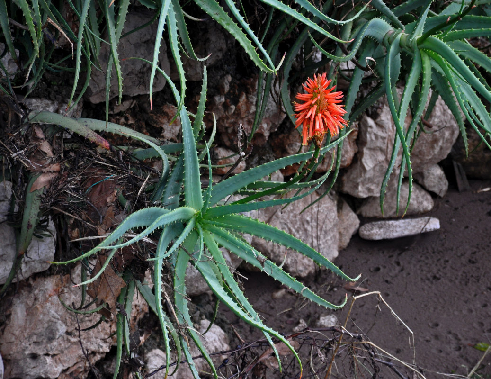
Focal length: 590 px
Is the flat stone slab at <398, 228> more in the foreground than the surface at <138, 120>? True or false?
false
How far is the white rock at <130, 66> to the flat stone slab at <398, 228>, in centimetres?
~88.9 cm
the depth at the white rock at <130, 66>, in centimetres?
It's about 110.6 cm away.
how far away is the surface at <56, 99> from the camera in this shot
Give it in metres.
Roughly 1.053 m.
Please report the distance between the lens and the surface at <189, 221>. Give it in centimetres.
Maybe 86.5 cm.
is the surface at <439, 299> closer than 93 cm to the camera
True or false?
false
